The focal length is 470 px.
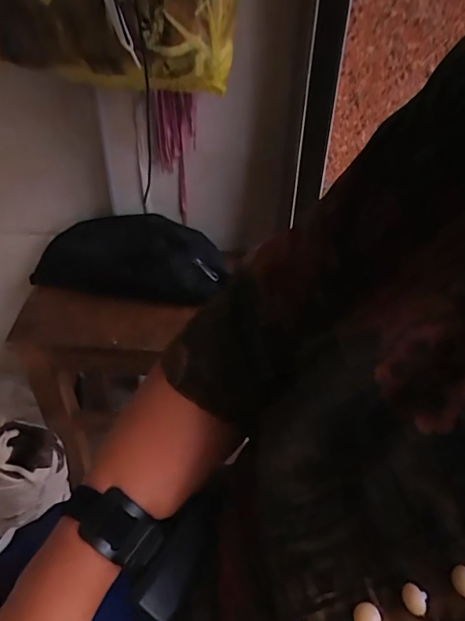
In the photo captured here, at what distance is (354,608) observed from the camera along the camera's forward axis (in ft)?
0.642

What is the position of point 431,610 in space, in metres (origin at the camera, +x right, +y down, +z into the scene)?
(0.077, 0.116, 0.182)

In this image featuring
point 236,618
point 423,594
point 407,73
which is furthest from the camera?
point 407,73

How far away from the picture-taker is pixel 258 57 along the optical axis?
552 mm

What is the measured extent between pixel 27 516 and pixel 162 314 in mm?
355

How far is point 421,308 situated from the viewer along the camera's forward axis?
0.205 m

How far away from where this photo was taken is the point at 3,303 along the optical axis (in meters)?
1.013

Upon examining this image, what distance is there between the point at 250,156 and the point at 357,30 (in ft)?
0.652

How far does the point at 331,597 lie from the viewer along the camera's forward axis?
20.3 cm

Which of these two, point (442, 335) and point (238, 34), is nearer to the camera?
point (442, 335)

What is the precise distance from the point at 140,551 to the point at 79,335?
0.355 m

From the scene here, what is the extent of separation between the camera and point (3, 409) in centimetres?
96.8

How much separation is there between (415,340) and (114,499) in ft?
0.722

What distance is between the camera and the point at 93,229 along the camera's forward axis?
67.7 cm

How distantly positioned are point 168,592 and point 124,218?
0.517 meters

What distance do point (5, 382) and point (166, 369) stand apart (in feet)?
2.638

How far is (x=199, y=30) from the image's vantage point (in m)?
0.454

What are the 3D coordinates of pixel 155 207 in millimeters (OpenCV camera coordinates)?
(-119, -159, 726)

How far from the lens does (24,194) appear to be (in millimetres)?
1017

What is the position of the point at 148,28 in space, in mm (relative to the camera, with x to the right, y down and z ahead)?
(-79, -263, 442)

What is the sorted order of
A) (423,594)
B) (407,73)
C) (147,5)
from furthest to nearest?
(407,73) > (147,5) > (423,594)

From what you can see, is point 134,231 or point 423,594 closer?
point 423,594

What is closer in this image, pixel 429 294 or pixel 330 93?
pixel 429 294
